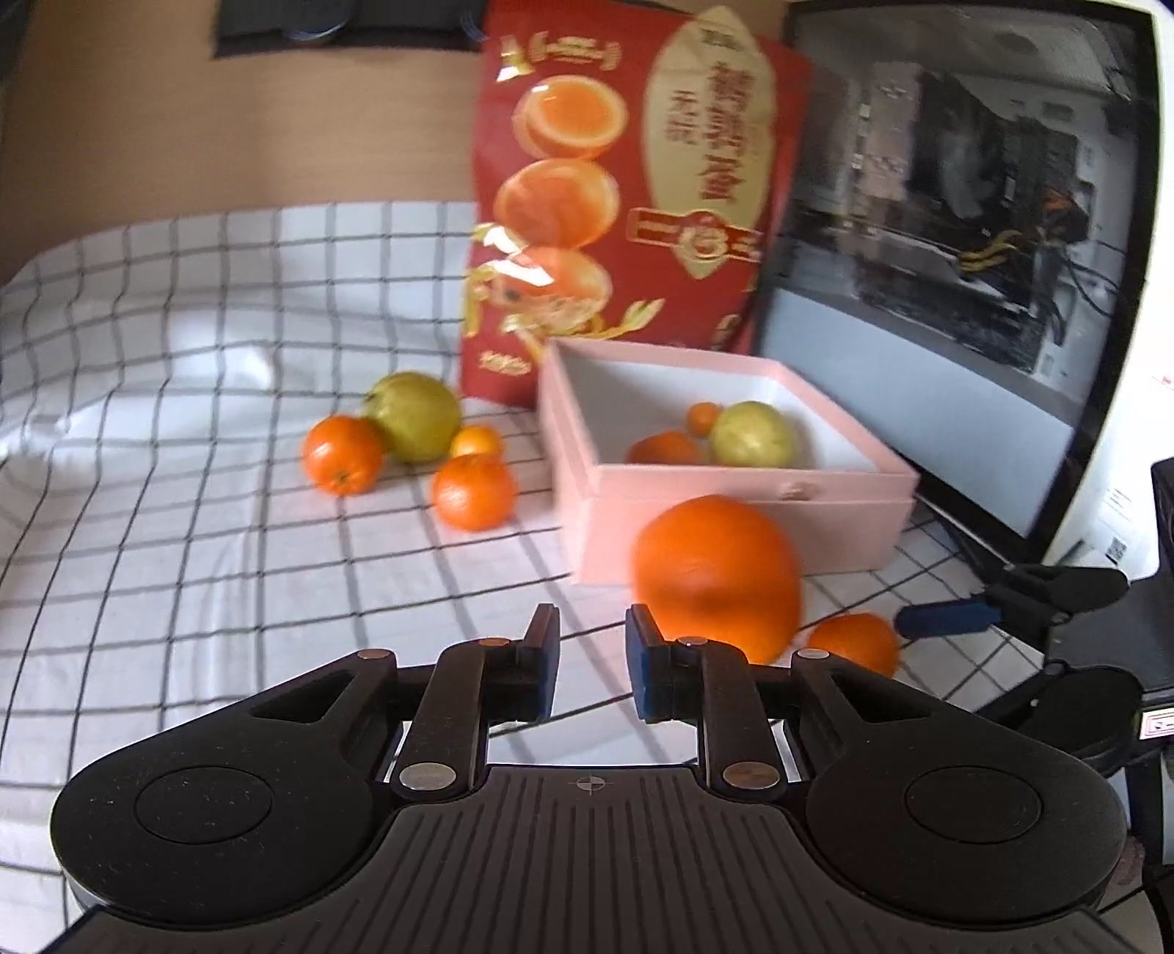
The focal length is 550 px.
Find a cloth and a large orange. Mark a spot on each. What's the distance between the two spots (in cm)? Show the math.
Cloth: pixel (177, 571), depth: about 22.8 cm
Large orange: pixel (715, 571), depth: about 20.8 cm
Difference in the image plane: about 26.6 cm
Depth difference = 22.8 - 20.8 = 2.0 cm
Straight-line distance = sqrt(difference in the image plane^2 + depth difference^2) = sqrt(26.6^2 + 2.0^2) = 26.7 cm
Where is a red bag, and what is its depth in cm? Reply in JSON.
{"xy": [637, 137], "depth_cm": 34.9}
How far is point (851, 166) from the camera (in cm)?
39.6
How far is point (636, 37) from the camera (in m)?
0.320
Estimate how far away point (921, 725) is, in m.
0.063
